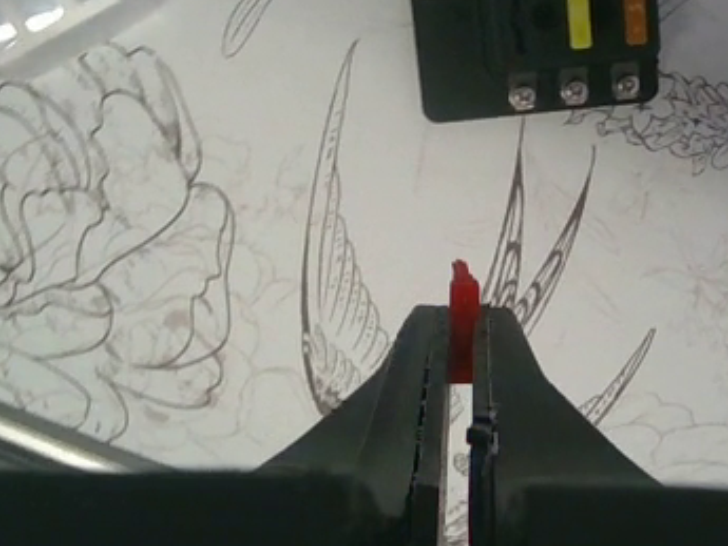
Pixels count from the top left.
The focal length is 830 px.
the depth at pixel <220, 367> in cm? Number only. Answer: 28.3
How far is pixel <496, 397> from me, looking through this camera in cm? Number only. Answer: 9.9
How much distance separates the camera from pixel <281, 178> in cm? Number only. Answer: 26.2
